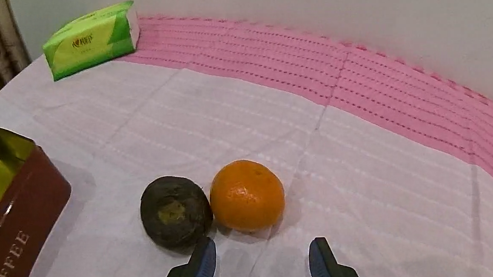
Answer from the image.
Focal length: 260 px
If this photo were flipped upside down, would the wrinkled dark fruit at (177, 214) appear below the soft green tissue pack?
No.
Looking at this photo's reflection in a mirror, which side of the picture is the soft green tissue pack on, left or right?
Right.
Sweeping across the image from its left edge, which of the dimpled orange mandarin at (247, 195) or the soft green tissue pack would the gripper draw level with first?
The soft green tissue pack.
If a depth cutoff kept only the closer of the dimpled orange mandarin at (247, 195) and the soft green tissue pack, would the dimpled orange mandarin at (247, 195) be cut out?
No.
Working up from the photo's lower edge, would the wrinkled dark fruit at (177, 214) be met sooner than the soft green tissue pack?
Yes.
